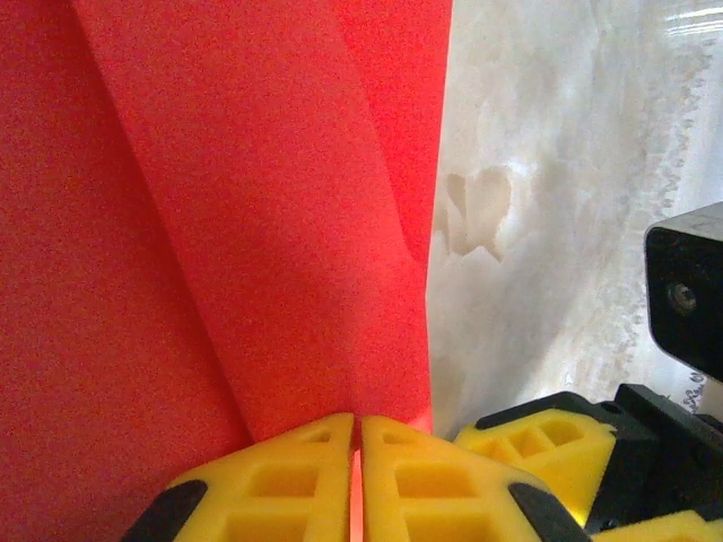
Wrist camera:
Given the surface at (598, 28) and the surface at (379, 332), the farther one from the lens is the surface at (598, 28).
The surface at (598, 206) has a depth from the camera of 0.220 metres.
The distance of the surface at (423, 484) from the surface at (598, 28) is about 0.185 metres.
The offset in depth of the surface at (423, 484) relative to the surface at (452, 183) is -0.042 metres.
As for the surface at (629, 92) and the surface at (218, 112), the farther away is the surface at (629, 92).
